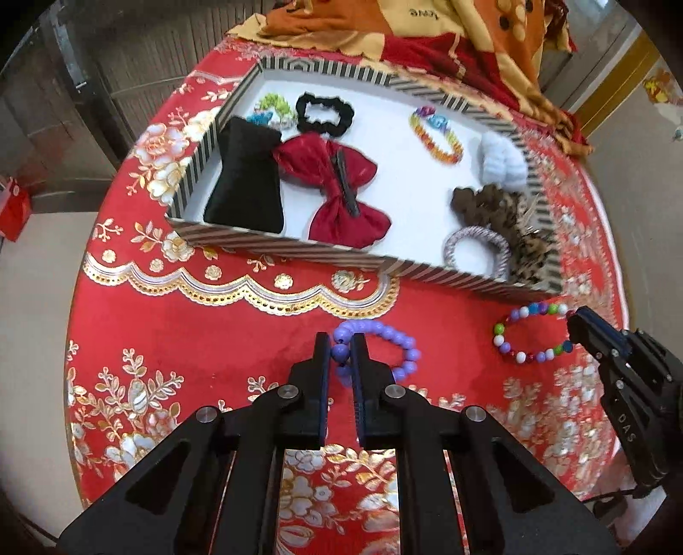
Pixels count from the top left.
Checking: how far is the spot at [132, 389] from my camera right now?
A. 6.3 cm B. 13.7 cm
B
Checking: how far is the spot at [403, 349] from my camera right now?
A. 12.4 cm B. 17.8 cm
B
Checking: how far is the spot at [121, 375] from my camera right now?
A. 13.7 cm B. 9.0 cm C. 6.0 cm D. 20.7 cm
A
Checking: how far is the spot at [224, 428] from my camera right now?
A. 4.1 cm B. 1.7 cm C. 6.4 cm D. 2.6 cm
C
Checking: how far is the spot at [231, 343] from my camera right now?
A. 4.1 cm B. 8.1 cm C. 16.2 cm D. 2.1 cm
C
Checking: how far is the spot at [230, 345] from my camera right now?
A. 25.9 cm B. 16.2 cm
B
